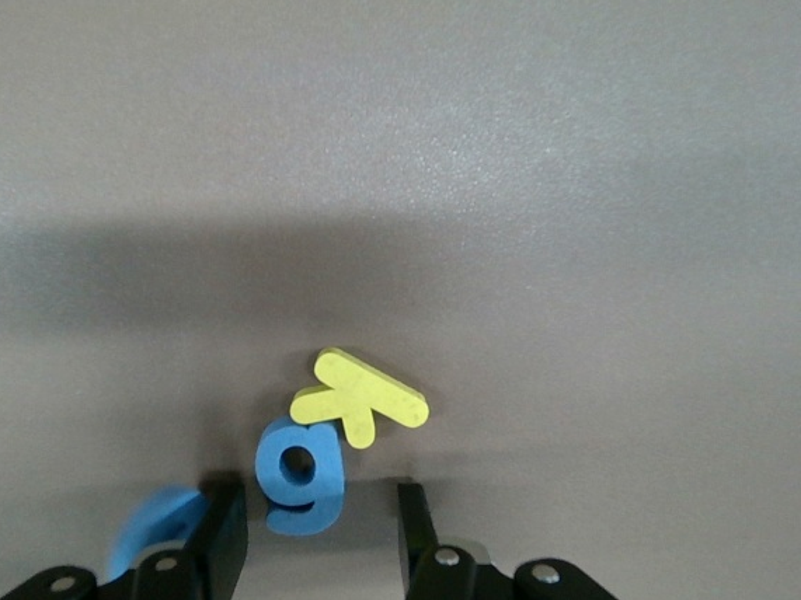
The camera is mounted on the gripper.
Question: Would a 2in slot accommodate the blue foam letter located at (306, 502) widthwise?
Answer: Yep.

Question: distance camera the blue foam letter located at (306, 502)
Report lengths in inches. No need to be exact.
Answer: About 6in.

